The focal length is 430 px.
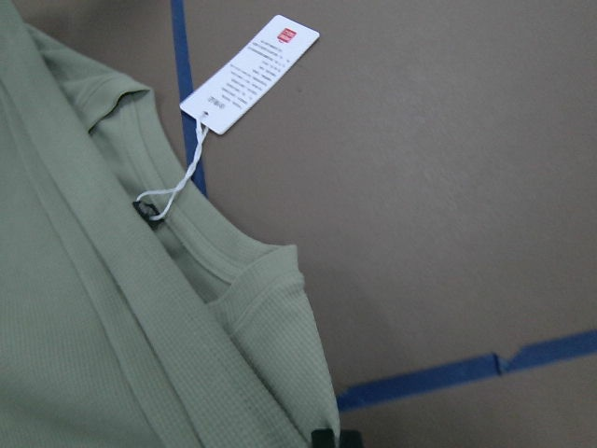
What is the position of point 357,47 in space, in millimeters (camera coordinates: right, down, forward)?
(38, -116, 284)

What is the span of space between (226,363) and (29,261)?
147 mm

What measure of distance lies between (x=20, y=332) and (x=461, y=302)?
8.60 inches

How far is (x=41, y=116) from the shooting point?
28.6 cm

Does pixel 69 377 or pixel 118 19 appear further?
pixel 118 19

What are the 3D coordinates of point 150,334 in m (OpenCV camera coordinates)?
(-0.067, 0.051, 0.195)

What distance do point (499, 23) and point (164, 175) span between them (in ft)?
0.76

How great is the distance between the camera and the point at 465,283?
20.7 centimetres

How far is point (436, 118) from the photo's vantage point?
251mm

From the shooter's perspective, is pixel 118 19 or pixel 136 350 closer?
pixel 136 350

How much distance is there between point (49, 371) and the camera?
0.667 feet

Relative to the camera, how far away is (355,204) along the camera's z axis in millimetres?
235

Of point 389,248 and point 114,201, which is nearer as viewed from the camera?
point 389,248

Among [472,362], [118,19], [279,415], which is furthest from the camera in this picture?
[118,19]

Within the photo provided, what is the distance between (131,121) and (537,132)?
0.25m

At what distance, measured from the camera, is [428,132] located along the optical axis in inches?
9.77

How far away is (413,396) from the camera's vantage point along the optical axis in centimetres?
19.0

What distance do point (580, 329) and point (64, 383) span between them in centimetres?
23.5

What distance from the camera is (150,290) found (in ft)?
0.68

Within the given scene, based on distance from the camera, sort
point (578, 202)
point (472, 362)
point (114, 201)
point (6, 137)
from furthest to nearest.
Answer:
1. point (6, 137)
2. point (114, 201)
3. point (578, 202)
4. point (472, 362)

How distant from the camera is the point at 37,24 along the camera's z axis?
34.7 centimetres

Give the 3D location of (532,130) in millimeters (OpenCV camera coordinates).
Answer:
(129, -51, 239)

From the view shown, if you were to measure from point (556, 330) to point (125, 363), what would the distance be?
19.5 cm
